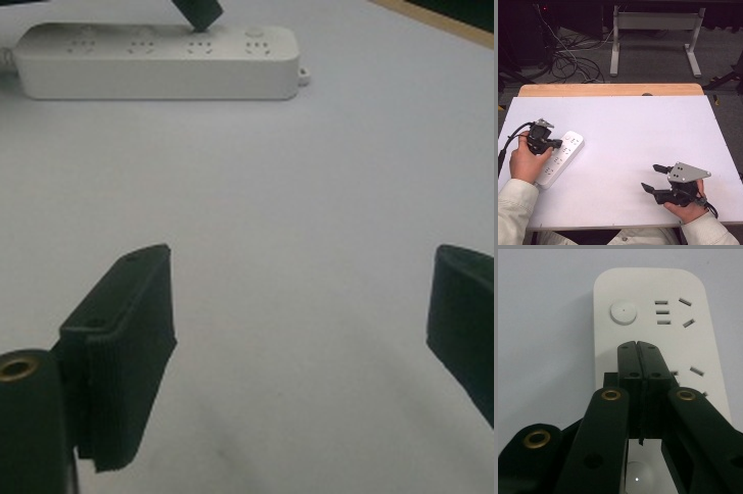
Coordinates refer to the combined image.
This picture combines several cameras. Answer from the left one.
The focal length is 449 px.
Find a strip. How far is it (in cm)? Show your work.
Location: (157, 62)
Edge pixels: (13, 60), (299, 62)
Span in the image = √((299 - 13)² + (62 - 60)²) = 286 px
Actual span ≈ 19.8 cm
Distance = focal length · actual span / span in the image = 449 · 19.8 / 286 = 31.1 cm
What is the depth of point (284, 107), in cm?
32.8
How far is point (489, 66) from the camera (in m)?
0.408
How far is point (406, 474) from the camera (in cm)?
15.1
